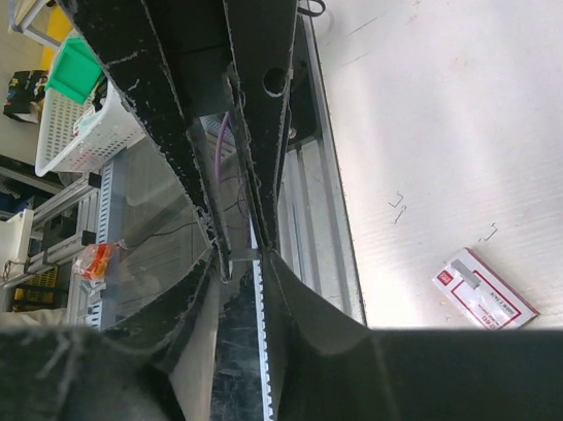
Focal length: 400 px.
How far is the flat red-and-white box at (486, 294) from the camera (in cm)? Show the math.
Physical size ≈ 3.9 cm
Edge pixels: (466, 316), (501, 279)
Size in pixels = √((501 - 466)² + (316 - 279)²) = 51 px
Depth = focal length × physical size / size in pixels = 400 × 3.9 / 51 = 30.6 cm
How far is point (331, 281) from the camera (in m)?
0.41
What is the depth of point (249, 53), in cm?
11.6
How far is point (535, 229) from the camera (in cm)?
30.6
